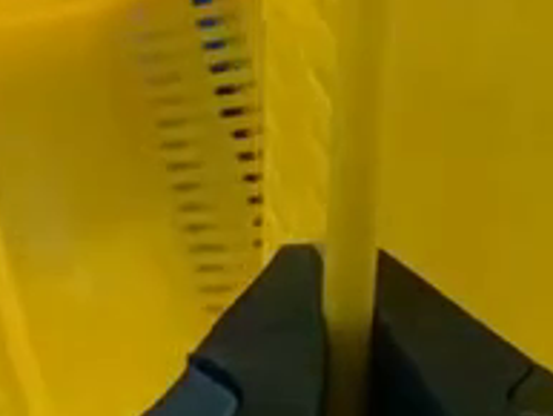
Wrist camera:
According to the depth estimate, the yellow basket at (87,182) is 29.0 centimeters from the camera.
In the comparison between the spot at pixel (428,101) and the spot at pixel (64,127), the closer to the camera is the spot at pixel (428,101).
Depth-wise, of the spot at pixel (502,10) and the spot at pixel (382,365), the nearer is the spot at pixel (382,365).
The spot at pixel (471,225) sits 18.3 centimeters from the camera.
